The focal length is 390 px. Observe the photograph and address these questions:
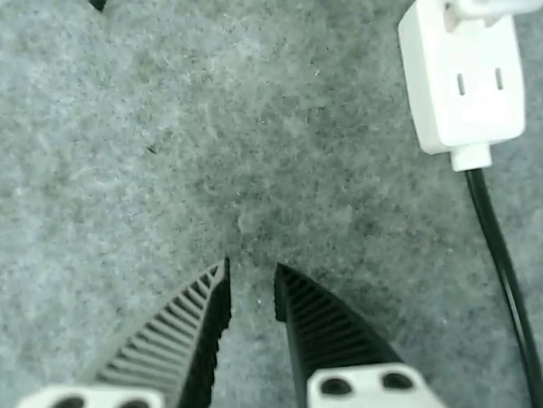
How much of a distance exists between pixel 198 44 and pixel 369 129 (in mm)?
59

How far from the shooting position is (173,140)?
0.391 ft

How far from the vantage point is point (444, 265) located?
12.6 centimetres

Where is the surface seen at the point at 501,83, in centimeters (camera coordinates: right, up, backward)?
(6.4, 3.4, -11.1)

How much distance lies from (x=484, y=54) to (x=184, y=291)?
0.344 ft

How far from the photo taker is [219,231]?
0.122 metres

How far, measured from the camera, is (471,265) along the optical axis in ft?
0.416

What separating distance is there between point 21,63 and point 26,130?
0.066 ft

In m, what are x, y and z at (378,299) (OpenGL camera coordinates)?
(0.034, -0.030, -0.126)

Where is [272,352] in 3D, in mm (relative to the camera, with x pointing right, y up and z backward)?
(0, -47, -125)

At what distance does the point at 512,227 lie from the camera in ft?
0.417

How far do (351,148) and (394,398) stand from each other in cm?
7.5

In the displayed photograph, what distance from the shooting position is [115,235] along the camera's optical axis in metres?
0.120

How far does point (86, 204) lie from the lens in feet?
0.390

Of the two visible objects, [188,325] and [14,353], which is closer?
[188,325]

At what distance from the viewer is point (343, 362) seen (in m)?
0.078

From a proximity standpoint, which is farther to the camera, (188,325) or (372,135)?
(372,135)

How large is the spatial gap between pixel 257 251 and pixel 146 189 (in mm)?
39

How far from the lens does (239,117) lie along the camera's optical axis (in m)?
0.120

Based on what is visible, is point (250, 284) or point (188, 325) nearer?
point (188, 325)

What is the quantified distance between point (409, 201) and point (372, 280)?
28 millimetres
